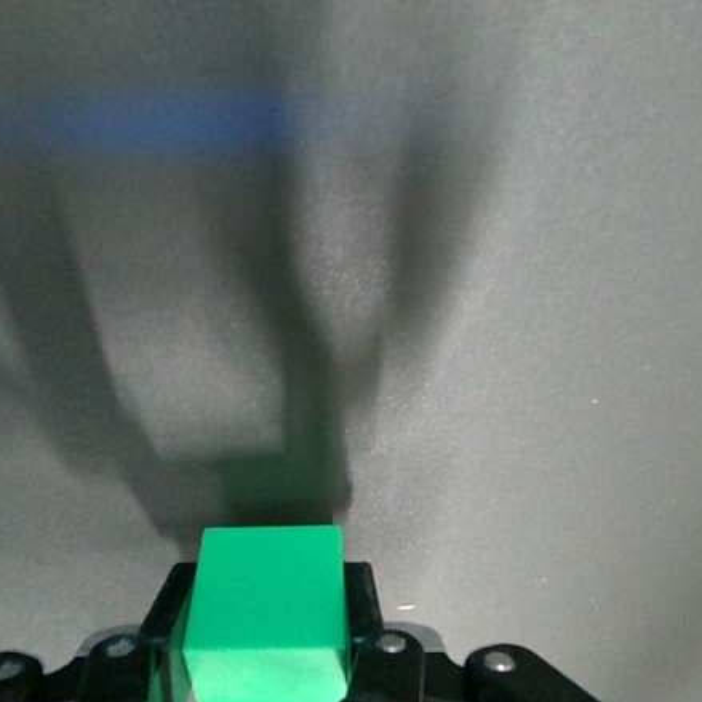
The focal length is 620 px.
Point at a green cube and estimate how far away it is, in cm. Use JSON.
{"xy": [266, 640], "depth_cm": 12.8}
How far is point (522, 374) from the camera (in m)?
0.14
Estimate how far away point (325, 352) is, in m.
0.13
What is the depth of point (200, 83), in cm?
9.4
